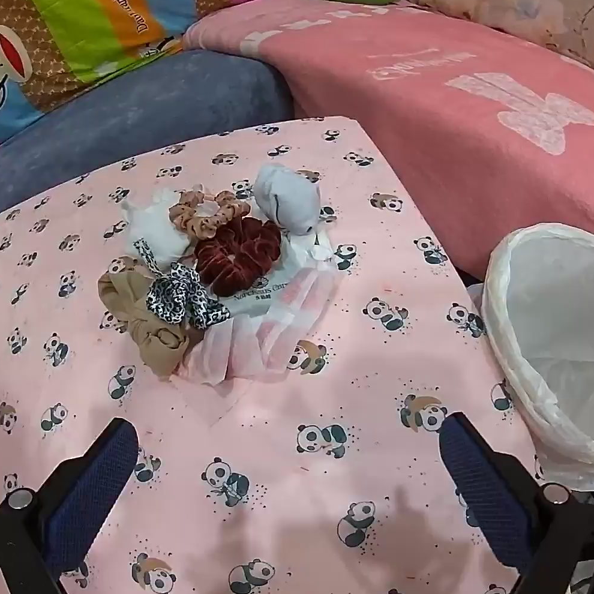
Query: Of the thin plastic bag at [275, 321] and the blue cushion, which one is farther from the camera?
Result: the blue cushion
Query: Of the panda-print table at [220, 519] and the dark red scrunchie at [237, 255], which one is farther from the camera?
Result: the dark red scrunchie
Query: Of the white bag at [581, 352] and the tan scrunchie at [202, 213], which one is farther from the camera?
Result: the white bag
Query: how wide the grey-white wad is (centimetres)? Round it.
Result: 5cm
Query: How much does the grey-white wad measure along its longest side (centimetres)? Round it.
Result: 7cm
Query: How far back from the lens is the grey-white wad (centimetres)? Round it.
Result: 29cm
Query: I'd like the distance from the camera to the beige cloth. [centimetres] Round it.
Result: 27cm
